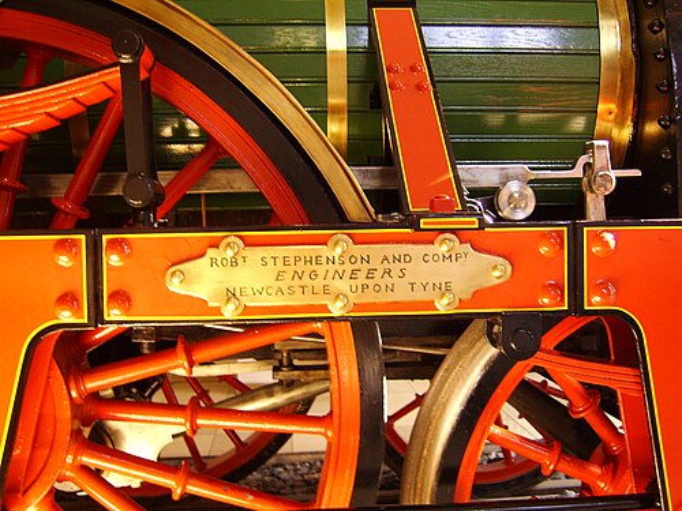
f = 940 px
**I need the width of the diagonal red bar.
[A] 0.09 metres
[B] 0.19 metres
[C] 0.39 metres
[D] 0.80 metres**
A

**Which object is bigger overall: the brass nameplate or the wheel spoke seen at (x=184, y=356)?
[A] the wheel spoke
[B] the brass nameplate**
B

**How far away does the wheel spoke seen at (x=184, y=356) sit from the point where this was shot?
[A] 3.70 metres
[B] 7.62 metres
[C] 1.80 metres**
C

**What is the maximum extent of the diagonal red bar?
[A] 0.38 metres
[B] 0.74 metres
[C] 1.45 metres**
A

